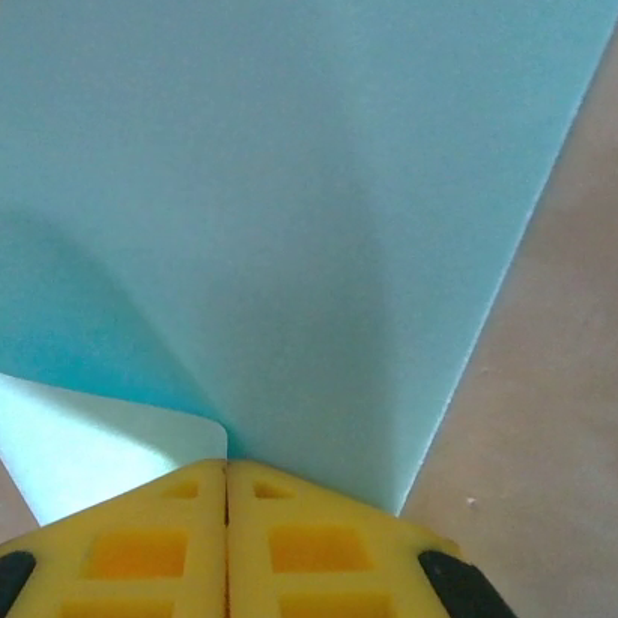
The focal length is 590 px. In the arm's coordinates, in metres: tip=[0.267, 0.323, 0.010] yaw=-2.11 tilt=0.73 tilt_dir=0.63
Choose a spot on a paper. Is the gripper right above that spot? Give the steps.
Paper: at (277, 121)
Spot straight below the gripper: (234, 486)
Error right in the image ≈ 0.008 m
Error up in the image ≈ 0.056 m
Image right, in the arm's axes = (cos(yaw), sin(yaw)) = (cos(-2.11), sin(-2.11)) = (-0.513, -0.858)
Image up, in the arm's axes = (-sin(yaw), cos(yaw)) = (0.858, -0.513)
Move = error right * image right + error up * image up = 0.008 * (-0.513, -0.858) + 0.056 * (0.858, -0.513) = (0.044, -0.036) m
Goal = tip + move = (0.267, 0.323) + (0.044, -0.036) = (0.311, 0.287) m
Distance to move = sqrt(0.044^2 + (-0.036)^2) = 0.057 m
Lined up (within 0.02 m)? 0.057 >= 0.02, so no
